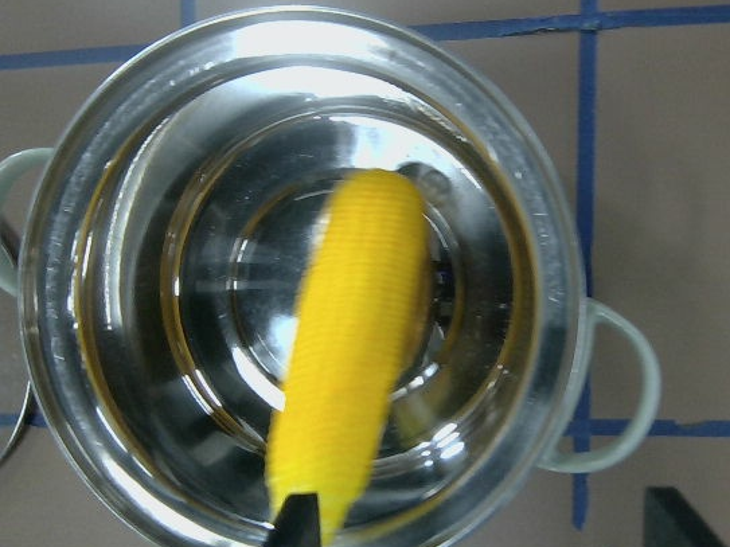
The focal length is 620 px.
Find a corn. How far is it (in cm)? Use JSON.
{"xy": [363, 292], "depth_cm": 25.1}
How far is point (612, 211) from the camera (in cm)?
36.6
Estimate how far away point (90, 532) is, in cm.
42.3
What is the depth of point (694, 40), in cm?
35.3
